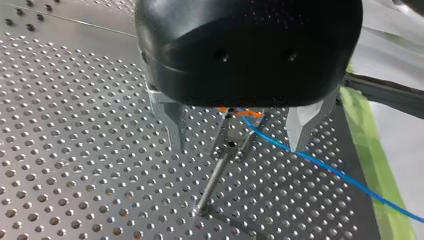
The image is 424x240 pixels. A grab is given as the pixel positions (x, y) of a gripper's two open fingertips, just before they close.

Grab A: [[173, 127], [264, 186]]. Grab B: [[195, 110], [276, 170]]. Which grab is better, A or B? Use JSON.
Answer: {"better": "B", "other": "misses"}

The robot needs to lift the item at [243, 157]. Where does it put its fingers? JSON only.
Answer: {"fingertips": [[199, 120], [276, 146]]}

